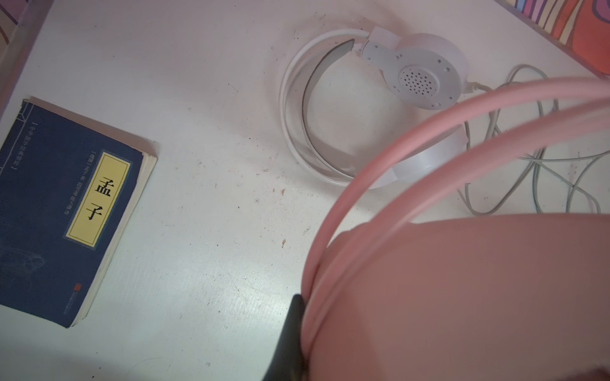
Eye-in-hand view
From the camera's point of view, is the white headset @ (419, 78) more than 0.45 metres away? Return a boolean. False
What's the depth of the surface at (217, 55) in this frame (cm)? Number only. 26.8
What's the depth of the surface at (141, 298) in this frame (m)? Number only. 0.251
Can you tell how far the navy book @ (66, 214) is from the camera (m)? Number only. 0.224
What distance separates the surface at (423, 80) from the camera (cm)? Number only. 26.0
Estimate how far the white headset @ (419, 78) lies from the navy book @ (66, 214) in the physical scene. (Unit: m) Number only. 0.423
